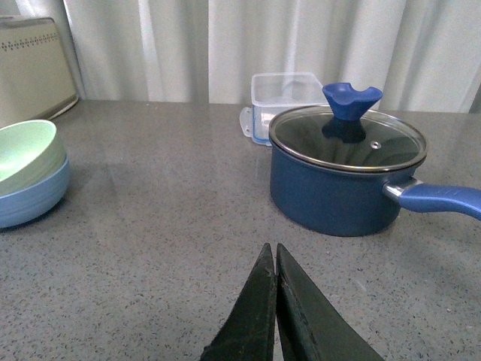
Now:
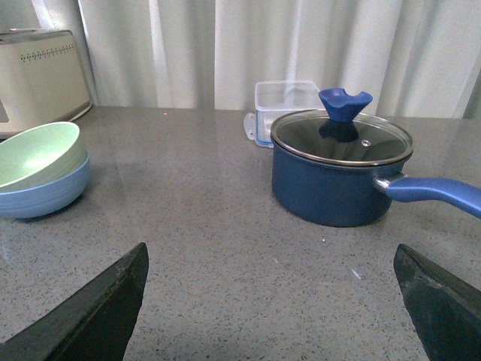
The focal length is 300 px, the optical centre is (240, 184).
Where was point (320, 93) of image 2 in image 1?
[324, 88]
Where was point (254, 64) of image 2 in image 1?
[250, 55]
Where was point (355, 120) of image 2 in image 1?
[362, 118]
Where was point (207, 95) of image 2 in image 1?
[201, 89]
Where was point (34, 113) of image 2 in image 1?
[12, 108]
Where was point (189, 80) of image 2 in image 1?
[181, 73]
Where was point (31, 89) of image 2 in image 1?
[8, 83]
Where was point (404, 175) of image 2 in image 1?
[417, 181]
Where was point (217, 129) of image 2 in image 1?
[211, 125]
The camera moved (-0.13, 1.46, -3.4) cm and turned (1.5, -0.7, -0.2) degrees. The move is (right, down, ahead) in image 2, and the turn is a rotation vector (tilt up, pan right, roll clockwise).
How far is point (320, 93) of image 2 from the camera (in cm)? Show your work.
Same point in image 1: (324, 88)
Lens distortion: small
Corrected for the turn = (324, 88) rotated by (-1.5, 0.7, 0.2) degrees = (328, 97)
Disparity in x = 328 - 320 = 8 px, too small to triangulate
Depth by eye ≈ 35.3 cm
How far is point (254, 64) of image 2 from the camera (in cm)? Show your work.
Same point in image 1: (250, 55)
Lens distortion: small
Corrected for the turn = (250, 55) rotated by (-1.5, 0.7, 0.2) degrees = (254, 64)
Disparity in x = 254 - 254 = 0 px, too small to triangulate
Depth by eye ≈ 68.6 cm
